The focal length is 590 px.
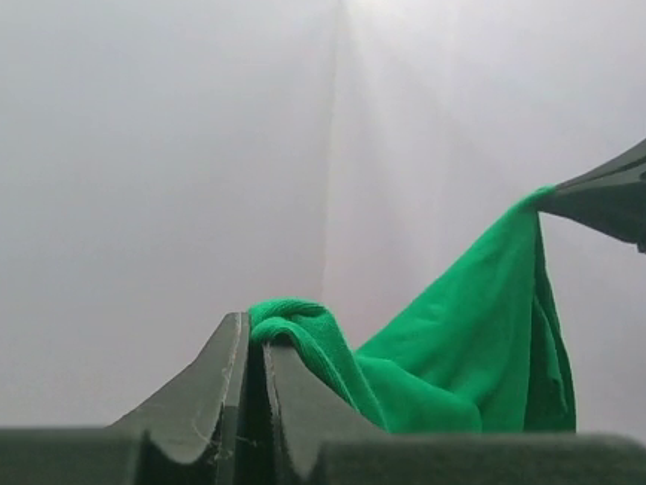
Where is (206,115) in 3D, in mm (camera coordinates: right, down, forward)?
(-192, -208, 948)

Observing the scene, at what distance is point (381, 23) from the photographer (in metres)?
1.084

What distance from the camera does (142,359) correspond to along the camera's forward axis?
0.906m

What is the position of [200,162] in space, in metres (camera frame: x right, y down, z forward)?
(-0.203, -0.131, 0.951)

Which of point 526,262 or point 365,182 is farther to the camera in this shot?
point 365,182

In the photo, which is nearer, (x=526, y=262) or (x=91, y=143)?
(x=526, y=262)

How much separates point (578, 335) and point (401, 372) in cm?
58.3

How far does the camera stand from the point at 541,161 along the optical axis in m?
0.910

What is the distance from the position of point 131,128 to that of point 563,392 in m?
0.675

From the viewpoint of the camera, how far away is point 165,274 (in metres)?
0.925

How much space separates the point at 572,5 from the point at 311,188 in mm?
519

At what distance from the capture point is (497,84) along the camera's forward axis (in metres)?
0.946

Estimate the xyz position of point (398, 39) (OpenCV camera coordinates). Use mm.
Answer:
(131, -359, 1062)

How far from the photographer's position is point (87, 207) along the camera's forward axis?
32.02 inches

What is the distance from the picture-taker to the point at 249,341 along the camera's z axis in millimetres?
130

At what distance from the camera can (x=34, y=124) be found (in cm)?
74.6

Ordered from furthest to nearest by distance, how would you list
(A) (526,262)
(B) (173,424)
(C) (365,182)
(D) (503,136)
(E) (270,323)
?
(C) (365,182)
(D) (503,136)
(A) (526,262)
(E) (270,323)
(B) (173,424)

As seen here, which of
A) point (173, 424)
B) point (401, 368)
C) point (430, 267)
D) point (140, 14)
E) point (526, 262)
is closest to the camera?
point (173, 424)

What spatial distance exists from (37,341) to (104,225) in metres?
0.191

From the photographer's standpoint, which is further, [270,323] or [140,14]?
[140,14]

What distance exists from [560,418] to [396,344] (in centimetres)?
14.9

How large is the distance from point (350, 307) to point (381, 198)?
221 millimetres

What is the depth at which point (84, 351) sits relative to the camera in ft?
2.724
